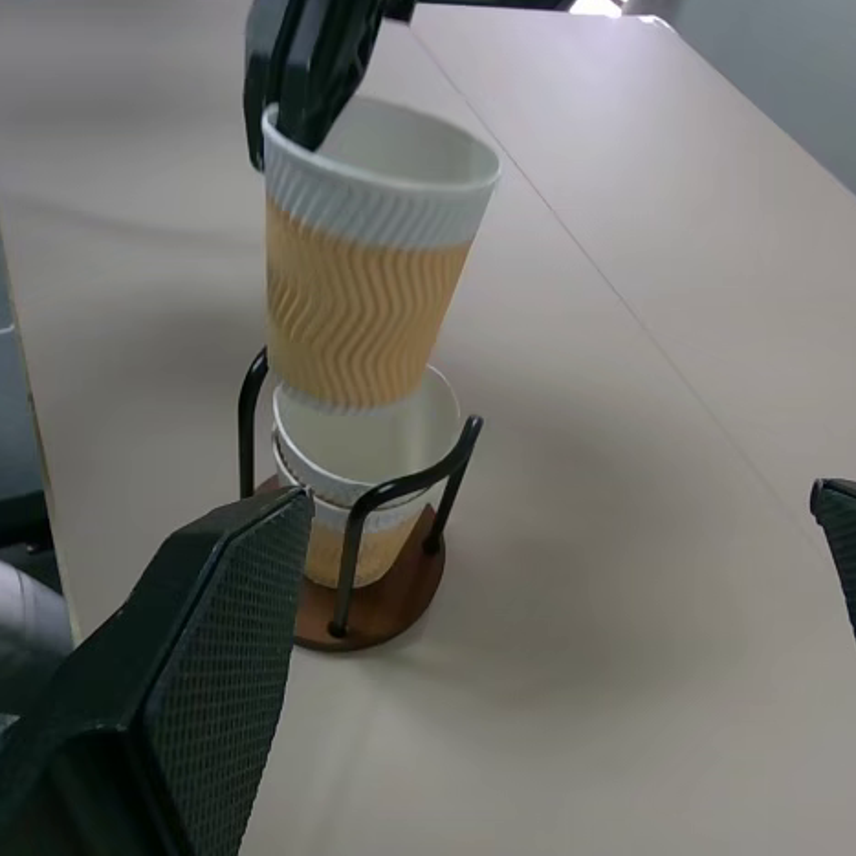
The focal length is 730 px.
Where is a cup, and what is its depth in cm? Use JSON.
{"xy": [374, 215], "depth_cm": 19.0}
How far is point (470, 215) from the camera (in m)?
0.21
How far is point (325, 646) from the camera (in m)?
0.33
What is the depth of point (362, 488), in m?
0.26
